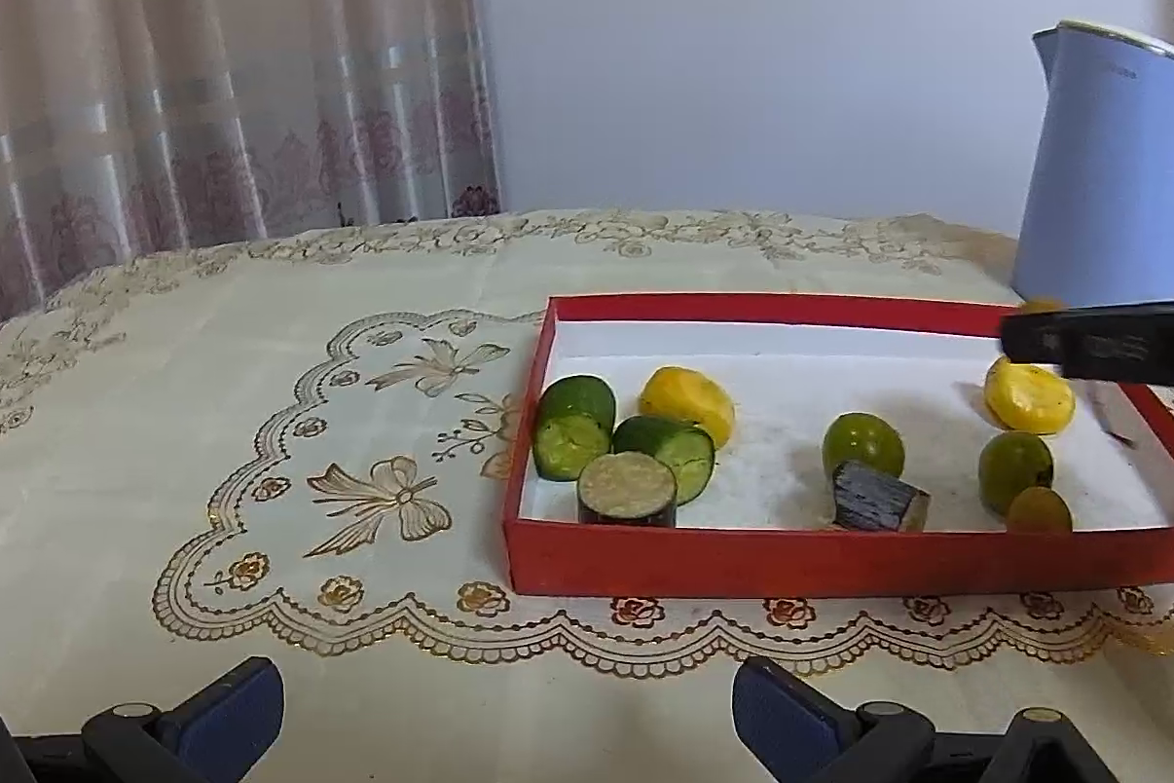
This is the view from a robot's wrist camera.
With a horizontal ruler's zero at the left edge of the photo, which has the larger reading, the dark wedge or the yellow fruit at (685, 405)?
The dark wedge.
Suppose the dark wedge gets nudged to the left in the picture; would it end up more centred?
Yes.
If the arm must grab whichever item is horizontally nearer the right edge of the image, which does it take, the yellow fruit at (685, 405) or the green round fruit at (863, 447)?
The green round fruit.
